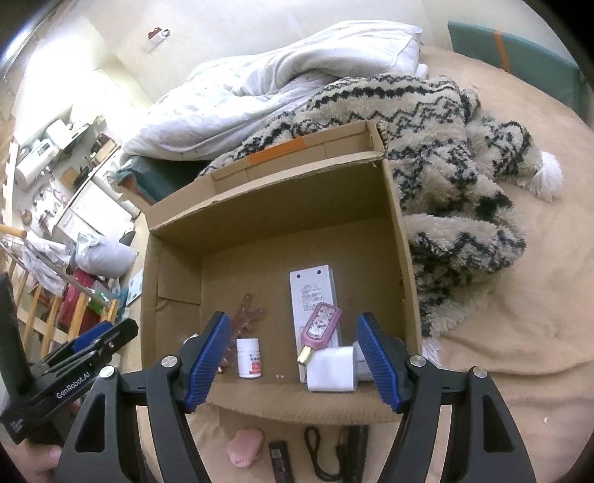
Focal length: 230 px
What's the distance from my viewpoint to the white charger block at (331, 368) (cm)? 18.0 centimetres.
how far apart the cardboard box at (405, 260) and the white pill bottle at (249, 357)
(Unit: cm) 19.9 centimetres.
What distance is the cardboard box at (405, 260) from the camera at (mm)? 136 millimetres.
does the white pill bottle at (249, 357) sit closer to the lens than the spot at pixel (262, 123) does Yes.
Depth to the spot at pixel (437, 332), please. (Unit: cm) 18.0 centimetres.
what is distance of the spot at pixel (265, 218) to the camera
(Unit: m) 0.243 metres.
